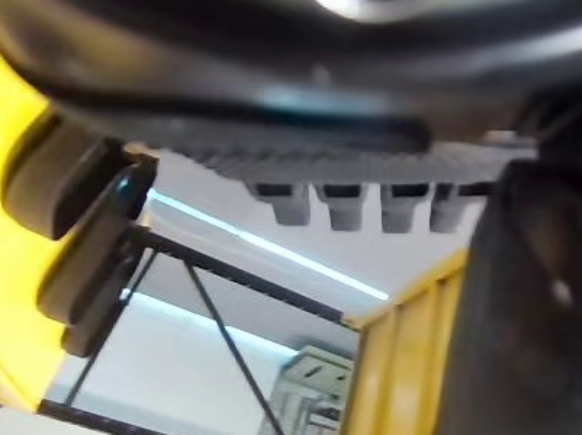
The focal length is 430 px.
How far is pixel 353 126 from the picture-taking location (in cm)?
6.1

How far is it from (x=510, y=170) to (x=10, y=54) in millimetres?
63

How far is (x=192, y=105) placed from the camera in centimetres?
5.9

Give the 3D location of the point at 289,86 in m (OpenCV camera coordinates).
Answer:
(0.000, -0.015, 0.054)

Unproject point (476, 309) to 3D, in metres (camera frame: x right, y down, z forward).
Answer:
(0.026, 0.013, 0.055)

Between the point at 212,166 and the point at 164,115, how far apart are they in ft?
0.090

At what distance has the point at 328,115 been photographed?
0.058m

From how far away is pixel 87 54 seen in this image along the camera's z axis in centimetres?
5.7

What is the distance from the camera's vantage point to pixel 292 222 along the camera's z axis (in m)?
0.134

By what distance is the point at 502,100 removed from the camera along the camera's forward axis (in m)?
0.050

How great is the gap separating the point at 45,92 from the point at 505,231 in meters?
0.060

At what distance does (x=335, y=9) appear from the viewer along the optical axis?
50 mm

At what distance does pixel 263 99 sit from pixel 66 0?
0.074ft

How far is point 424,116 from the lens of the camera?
5.6cm

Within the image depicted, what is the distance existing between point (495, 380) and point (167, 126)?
5.5cm

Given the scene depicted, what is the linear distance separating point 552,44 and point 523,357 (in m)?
0.036

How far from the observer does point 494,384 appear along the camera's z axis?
51 millimetres

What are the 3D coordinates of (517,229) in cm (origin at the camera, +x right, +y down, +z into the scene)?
(2.7, 0.1, 4.9)
